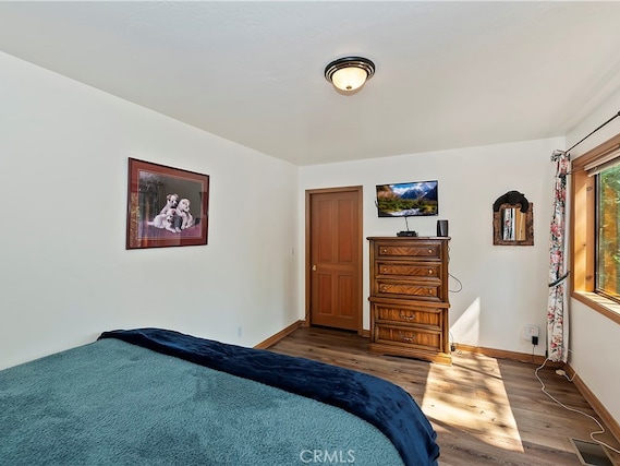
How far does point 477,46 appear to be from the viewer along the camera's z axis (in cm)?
153

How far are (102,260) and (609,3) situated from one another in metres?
3.06

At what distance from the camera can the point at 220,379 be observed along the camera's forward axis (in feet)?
4.33

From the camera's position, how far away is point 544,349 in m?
3.19

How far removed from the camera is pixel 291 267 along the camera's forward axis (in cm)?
428

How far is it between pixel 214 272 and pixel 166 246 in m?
0.62

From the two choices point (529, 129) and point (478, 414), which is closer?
point (478, 414)

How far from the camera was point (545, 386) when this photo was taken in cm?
270

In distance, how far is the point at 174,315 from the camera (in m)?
2.47

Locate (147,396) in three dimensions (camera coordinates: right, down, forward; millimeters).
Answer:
(-673, 676, 1168)

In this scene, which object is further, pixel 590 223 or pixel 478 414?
pixel 590 223

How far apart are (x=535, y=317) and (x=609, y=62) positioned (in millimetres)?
2577

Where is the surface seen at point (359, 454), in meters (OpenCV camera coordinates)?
(0.15, 0.68, 0.88)

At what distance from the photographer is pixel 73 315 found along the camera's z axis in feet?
5.88

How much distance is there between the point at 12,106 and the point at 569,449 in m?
4.02

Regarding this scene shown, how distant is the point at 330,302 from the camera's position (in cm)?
437

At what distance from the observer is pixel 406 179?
149 inches

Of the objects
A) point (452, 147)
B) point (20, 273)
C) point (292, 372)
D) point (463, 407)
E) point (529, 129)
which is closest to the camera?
point (292, 372)

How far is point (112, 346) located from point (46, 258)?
25.9 inches

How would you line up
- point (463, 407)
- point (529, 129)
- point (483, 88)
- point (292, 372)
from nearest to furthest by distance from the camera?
point (292, 372)
point (483, 88)
point (463, 407)
point (529, 129)

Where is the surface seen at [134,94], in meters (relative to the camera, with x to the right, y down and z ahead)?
(-1.26, -1.00, 2.03)

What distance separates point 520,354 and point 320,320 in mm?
2493

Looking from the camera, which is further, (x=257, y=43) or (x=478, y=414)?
(x=478, y=414)
